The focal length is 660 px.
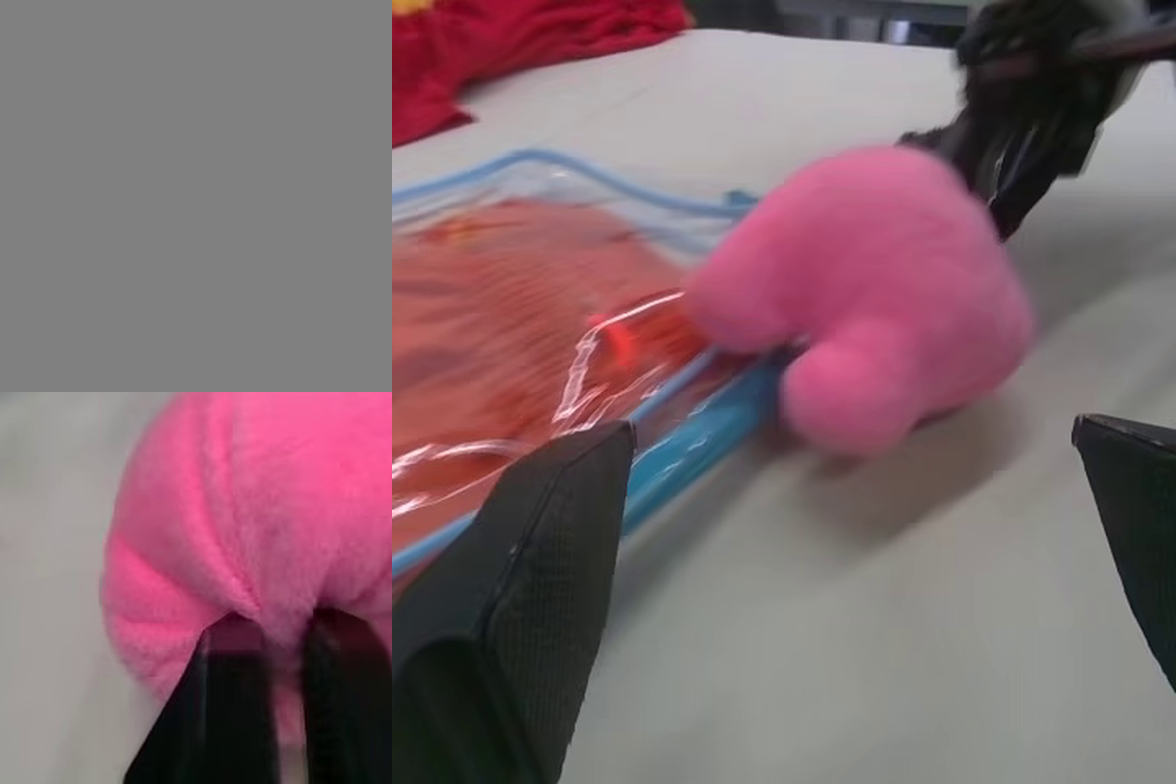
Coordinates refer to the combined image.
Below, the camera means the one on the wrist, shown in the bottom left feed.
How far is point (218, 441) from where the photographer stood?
87 millimetres

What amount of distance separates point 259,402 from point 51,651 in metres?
0.129

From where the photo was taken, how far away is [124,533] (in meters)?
0.105

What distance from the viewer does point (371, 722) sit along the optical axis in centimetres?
6.7

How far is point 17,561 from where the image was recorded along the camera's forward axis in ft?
0.731

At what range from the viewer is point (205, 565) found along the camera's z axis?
3.48 inches

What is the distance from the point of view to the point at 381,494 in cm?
8.5

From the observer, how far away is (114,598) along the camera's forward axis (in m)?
0.107

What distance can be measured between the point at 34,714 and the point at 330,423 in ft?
0.432

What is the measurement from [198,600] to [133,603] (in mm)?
14

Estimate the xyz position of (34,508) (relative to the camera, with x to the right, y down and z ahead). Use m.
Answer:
(-0.056, -0.028, 0.235)

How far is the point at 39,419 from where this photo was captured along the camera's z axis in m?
0.261

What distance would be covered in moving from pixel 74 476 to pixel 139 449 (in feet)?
0.453

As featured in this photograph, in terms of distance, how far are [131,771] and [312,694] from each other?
0.024m

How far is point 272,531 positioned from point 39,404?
0.207 metres

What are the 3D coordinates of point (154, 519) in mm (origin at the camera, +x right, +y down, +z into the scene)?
(-6, -10, 95)

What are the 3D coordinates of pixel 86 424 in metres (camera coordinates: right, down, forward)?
(-0.041, -0.061, 0.250)

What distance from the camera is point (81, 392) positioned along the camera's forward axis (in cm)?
26.2
